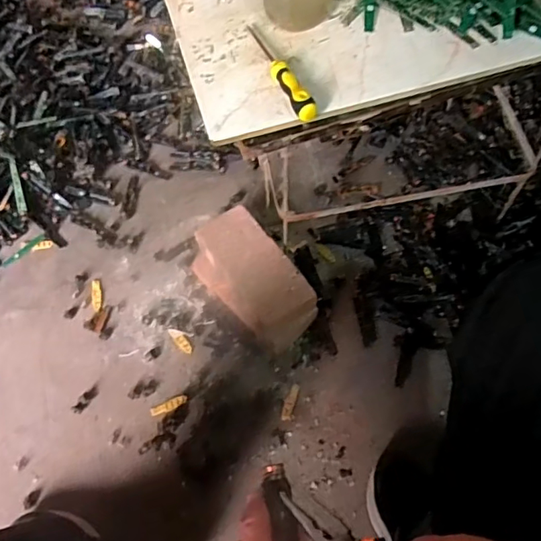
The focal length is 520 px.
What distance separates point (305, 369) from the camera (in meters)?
0.831

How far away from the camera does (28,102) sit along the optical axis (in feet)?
3.299

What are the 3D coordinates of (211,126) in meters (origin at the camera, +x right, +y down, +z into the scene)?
(-0.058, -0.143, 0.515)

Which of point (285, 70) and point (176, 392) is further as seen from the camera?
point (176, 392)

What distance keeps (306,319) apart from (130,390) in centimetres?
30.1

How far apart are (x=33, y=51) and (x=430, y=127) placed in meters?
0.846

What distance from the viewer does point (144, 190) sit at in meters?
0.998

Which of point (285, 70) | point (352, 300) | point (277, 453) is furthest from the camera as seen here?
point (352, 300)

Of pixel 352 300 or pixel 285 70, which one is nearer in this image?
pixel 285 70

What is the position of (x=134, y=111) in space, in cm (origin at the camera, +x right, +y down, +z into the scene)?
(-27.5, -32.3, 105.1)

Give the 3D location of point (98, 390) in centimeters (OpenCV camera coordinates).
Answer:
(-27.5, 19.1, 82.9)

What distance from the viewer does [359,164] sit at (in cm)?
99.1

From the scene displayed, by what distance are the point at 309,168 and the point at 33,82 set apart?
0.591 meters

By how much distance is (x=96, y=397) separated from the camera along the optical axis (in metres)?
0.823

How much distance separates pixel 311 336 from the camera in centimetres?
85.1

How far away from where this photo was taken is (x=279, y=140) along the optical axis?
522 millimetres

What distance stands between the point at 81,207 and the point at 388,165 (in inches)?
22.96

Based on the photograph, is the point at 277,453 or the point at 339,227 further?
the point at 339,227

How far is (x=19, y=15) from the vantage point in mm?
1175

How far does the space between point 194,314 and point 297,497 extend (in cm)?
33.4

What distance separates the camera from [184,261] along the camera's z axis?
92.4 centimetres

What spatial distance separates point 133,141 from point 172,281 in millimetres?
317

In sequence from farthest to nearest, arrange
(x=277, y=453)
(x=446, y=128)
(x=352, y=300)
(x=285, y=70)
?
1. (x=446, y=128)
2. (x=352, y=300)
3. (x=277, y=453)
4. (x=285, y=70)
